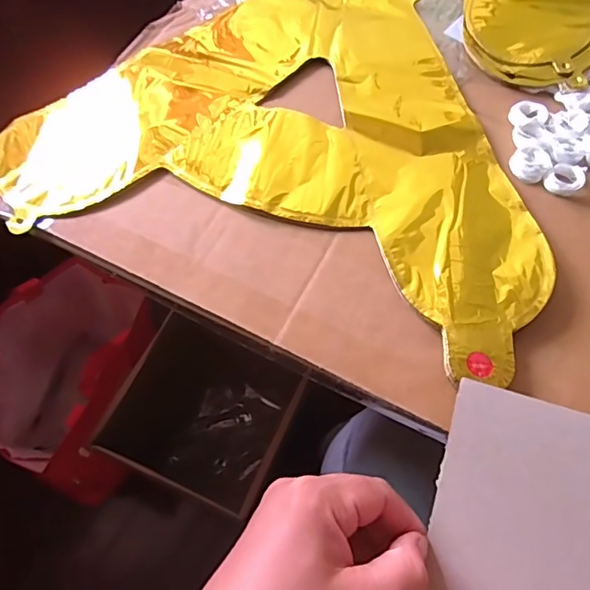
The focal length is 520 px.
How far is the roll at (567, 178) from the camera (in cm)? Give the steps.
Edge pixels: (543, 180), (586, 179)
Physical size ≈ 3.2 cm
Apparent size = √((586 − 543)² + (180 − 179)²) = 43 px
Depth = focal length × physical size ÷ apparent size = 520 × 3.2 ÷ 43 = 38.7 cm
